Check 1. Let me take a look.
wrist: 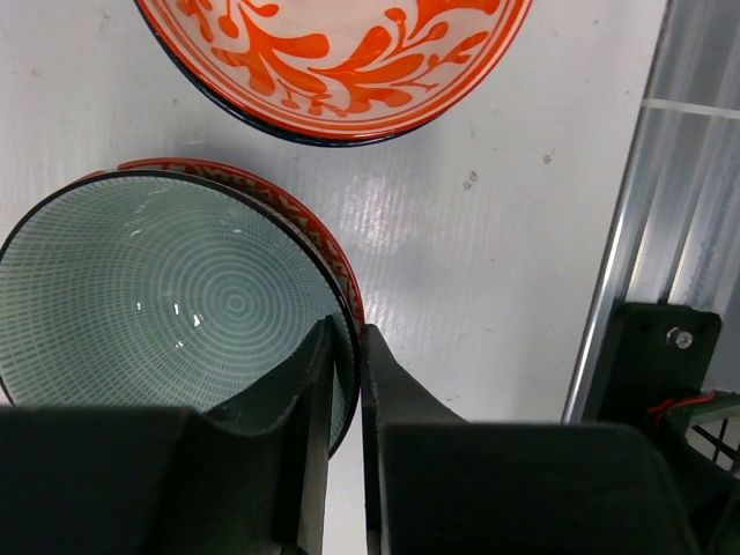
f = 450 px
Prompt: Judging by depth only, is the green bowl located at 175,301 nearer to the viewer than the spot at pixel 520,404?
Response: yes

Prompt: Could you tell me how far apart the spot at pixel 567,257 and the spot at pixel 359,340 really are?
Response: 148 mm

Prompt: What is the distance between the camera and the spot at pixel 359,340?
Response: 139 mm

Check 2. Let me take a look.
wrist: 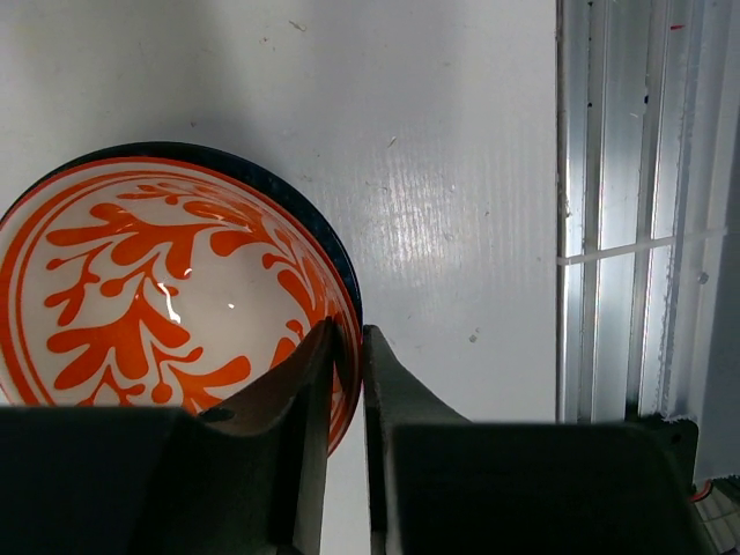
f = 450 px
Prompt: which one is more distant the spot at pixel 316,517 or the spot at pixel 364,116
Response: the spot at pixel 364,116

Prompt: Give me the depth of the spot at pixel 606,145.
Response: 209 mm

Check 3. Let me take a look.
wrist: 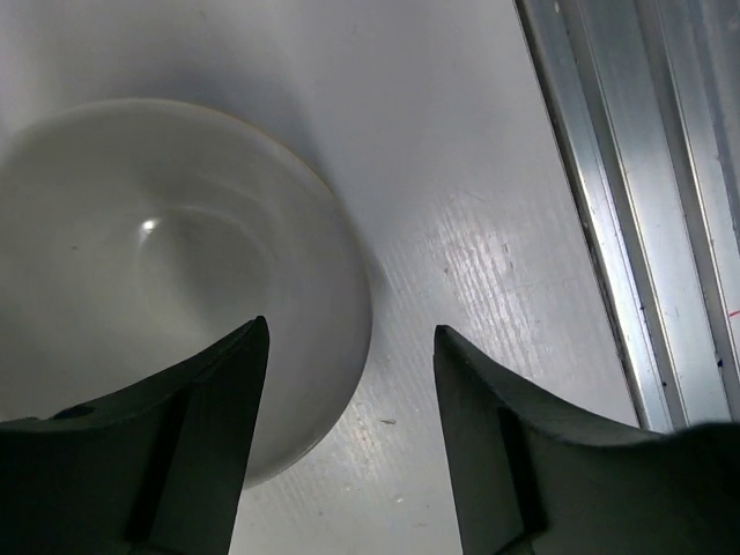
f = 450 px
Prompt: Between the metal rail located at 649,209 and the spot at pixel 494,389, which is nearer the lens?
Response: the spot at pixel 494,389

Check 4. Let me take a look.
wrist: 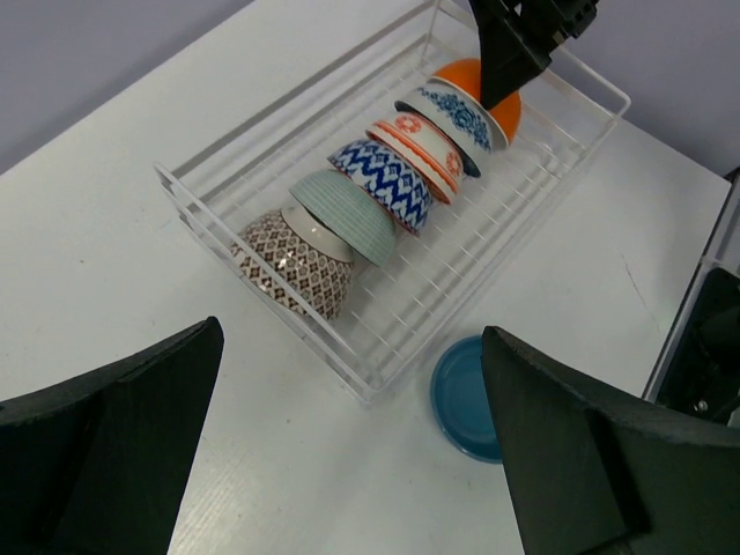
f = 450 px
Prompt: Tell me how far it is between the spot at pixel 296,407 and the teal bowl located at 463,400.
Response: 163 mm

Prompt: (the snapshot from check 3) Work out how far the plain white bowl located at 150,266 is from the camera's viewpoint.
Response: 154 mm

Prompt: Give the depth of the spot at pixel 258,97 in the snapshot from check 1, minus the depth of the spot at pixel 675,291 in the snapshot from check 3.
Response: -72 mm

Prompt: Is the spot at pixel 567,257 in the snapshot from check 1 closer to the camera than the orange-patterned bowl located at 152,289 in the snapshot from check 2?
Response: no

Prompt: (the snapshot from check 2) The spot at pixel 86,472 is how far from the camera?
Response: 31 mm

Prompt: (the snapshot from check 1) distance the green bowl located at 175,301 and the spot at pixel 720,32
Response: 280 mm

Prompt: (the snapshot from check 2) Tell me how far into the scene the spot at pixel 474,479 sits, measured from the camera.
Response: 31 mm

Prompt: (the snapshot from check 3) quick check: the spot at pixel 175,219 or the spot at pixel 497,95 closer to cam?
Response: the spot at pixel 175,219

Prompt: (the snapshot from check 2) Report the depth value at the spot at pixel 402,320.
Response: 221 mm

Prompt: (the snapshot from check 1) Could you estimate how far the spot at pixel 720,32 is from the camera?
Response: 218 mm

